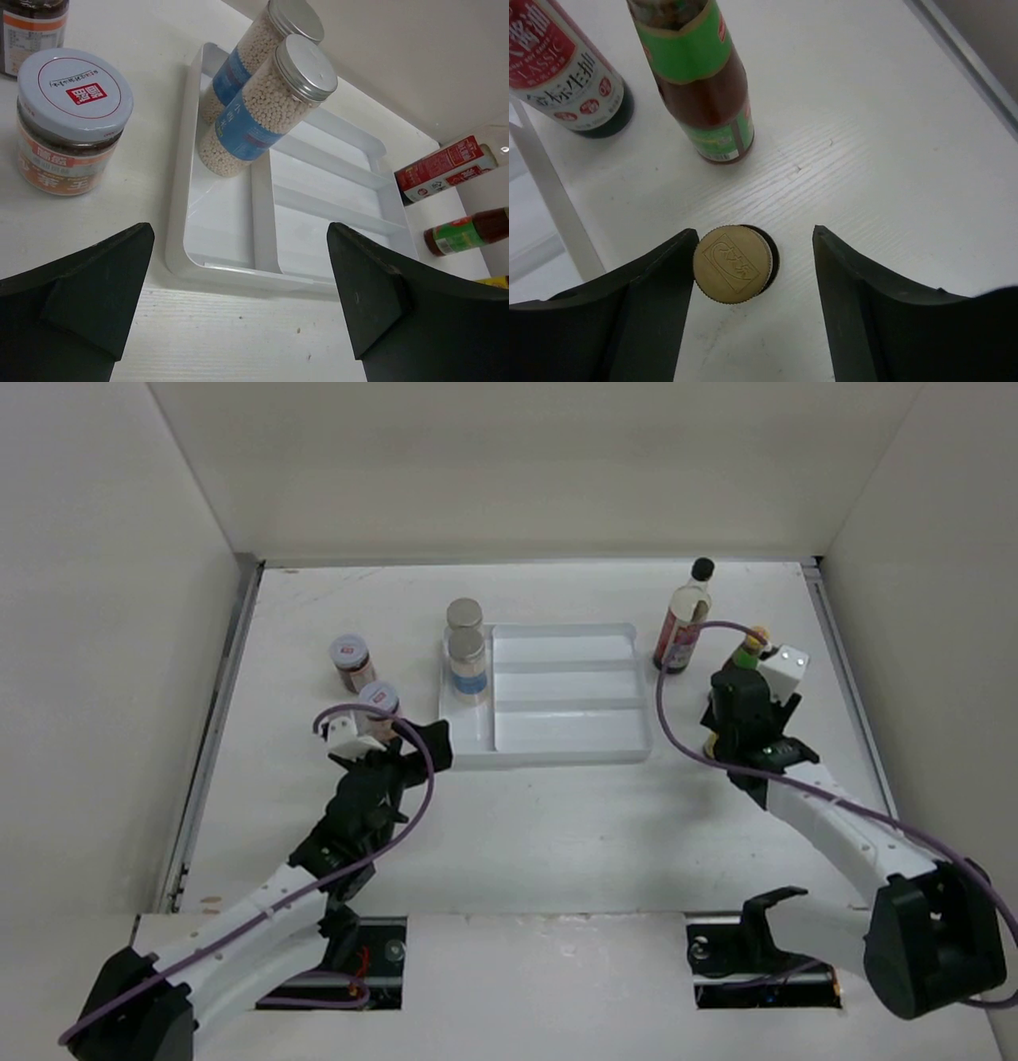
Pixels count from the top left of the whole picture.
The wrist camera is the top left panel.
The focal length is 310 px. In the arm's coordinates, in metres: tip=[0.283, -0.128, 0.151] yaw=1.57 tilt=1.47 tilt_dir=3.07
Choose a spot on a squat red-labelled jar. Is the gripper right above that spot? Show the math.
Squat red-labelled jar: at (71, 119)
Where the gripper would land: (143, 293)
Gap right in the picture ≈ -0.085 m
Gap up in the picture ≈ 0.062 m
Picture right, in the arm's axes = (cos(yaw), sin(yaw)) = (cos(1.57), sin(1.57)) = (0.001, 1.000)
Picture up, in the arm's axes = (-sin(yaw), cos(yaw)) = (-1.000, 0.001)
Move = gap right * picture right + gap up * picture up = -0.085 * (0.001, 1.000) + 0.062 * (-1.000, 0.001) = (-0.062, -0.085) m
Target = tip + move = (0.283, -0.128) + (-0.062, -0.085) = (0.221, -0.213) m
Distance to move = sqrt((-0.062)^2 + (-0.085)^2) = 0.105 m
Lined up (within 0.02 m)? 0.105 >= 0.02, so no
